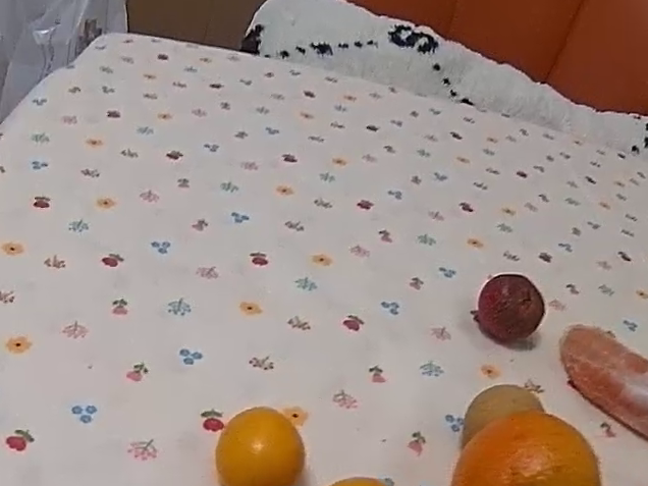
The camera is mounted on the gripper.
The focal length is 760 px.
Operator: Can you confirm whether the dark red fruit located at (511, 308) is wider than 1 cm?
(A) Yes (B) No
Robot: A
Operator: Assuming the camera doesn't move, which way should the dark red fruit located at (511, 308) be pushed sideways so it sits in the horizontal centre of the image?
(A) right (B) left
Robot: B
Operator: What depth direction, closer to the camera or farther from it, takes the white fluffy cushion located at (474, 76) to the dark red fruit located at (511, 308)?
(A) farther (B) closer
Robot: B
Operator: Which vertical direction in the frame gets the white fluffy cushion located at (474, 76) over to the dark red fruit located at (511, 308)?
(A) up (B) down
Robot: B
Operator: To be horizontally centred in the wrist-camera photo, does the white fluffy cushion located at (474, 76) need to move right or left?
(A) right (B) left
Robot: B
